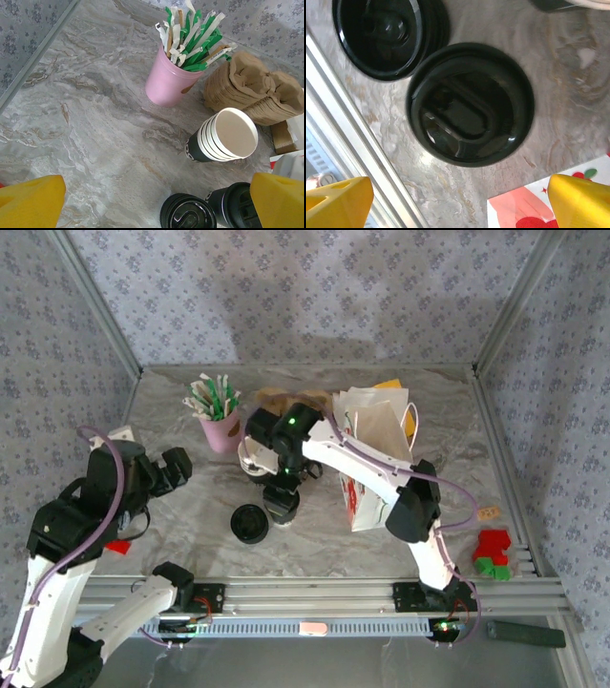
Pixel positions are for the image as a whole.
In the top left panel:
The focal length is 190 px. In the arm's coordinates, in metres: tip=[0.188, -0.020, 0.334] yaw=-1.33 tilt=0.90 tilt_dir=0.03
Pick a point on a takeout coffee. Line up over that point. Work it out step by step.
Takeout coffee: pixel (232, 206)
Spot straight below the gripper: (116, 195)
Gap right in the image ≈ 0.188 m
Gap up in the image ≈ -0.019 m
Image right, in the arm's axes = (cos(yaw), sin(yaw)) = (cos(-1.33), sin(-1.33)) = (0.238, -0.971)
Image up, in the arm's axes = (-sin(yaw), cos(yaw)) = (0.971, 0.238)
Move = gap right * image right + gap up * image up = 0.188 * (0.238, -0.971) + (-0.019) * (0.971, 0.238) = (0.026, -0.187) m
Target = tip + move = (0.188, -0.020) + (0.026, -0.187) = (0.214, -0.207) m
Length of the move = sqrt(0.026^2 + (-0.187)^2) = 0.189 m
Lined up before the move (within 0.02 m)? 0.189 >= 0.02, so no
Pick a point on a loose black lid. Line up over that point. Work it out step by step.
Loose black lid: pixel (187, 211)
Spot straight below the gripper: (116, 195)
Gap right in the image ≈ 0.128 m
Gap up in the image ≈ -0.028 m
Image right, in the arm's axes = (cos(yaw), sin(yaw)) = (cos(-1.33), sin(-1.33)) = (0.238, -0.971)
Image up, in the arm's axes = (-sin(yaw), cos(yaw)) = (0.971, 0.238)
Move = gap right * image right + gap up * image up = 0.128 * (0.238, -0.971) + (-0.028) * (0.971, 0.238) = (0.003, -0.131) m
Target = tip + move = (0.188, -0.020) + (0.003, -0.131) = (0.191, -0.151) m
Length of the move = sqrt(0.003^2 + (-0.131)^2) = 0.131 m
Lined up before the move (within 0.02 m)? 0.131 >= 0.02, so no
